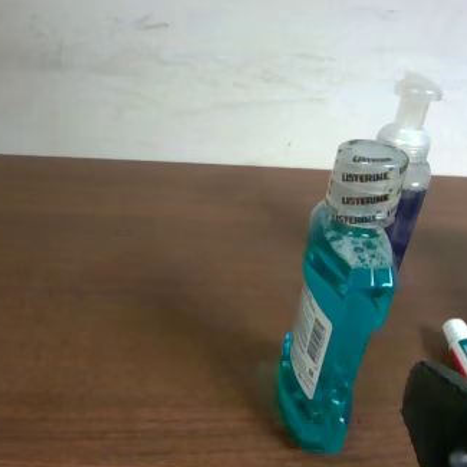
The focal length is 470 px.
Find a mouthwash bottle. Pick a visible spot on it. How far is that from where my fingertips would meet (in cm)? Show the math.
Where the fingertips would meet: at (183, 388), depth ≈ 9.5 cm
Mouthwash bottle: at (348, 265), depth ≈ 20.4 cm
Ahead = object depth − fingertip depth = 20.4 − 9.5 = 10.9 cm
Right of the fingertips ≈ 7.1 cm
Down from the fingertips ≈ -1.6 cm
Straight-line distance = √(ahead² + right² + down²) = √(10.9² + 7.1² + (-1.6)²) = 13.1 cm
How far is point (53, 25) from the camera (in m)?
0.547
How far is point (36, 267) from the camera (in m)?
0.408
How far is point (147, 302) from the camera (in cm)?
37.5
